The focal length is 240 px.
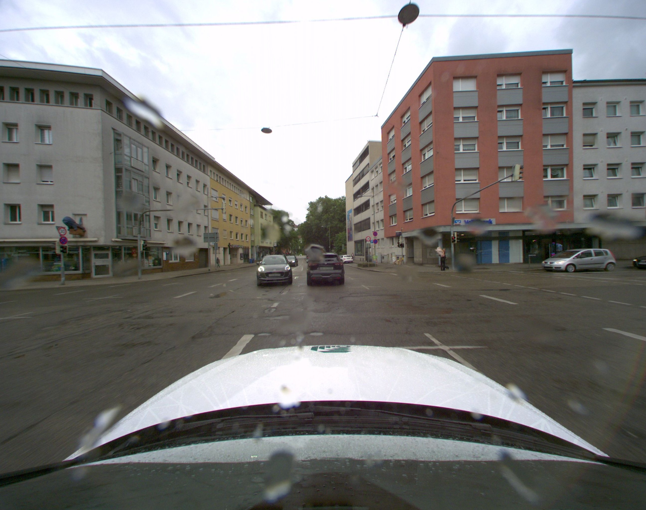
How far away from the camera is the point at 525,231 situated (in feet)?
72.5

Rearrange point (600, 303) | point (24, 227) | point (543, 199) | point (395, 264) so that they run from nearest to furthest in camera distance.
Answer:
point (600, 303), point (24, 227), point (543, 199), point (395, 264)

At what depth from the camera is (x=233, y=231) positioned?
1720 inches

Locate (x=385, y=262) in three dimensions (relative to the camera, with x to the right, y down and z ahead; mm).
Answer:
(8388, 1193, 34675)

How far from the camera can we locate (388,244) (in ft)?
109

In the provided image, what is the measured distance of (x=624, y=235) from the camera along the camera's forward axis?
21911mm

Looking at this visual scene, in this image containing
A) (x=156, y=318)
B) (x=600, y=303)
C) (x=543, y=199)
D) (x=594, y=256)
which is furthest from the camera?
(x=543, y=199)

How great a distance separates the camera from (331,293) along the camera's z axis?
8.87 meters

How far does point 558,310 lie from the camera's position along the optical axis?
5861 millimetres

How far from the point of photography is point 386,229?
33381 millimetres

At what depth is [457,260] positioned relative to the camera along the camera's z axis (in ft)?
82.1

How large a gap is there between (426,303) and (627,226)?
1134 inches

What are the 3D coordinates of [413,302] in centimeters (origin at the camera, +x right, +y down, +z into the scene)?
(254, 143, 713)

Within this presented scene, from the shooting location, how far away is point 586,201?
2243 centimetres

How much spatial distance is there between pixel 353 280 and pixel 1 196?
26.2m

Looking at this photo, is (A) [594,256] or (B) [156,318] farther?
(A) [594,256]

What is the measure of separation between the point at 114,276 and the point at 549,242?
139 ft

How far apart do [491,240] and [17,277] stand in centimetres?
3881

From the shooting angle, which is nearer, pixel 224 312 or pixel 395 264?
pixel 224 312

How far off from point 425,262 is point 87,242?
29691 mm

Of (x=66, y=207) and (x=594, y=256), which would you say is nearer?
(x=594, y=256)

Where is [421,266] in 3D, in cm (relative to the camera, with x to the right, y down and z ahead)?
(928, 122, 2396)

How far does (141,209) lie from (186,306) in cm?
2135
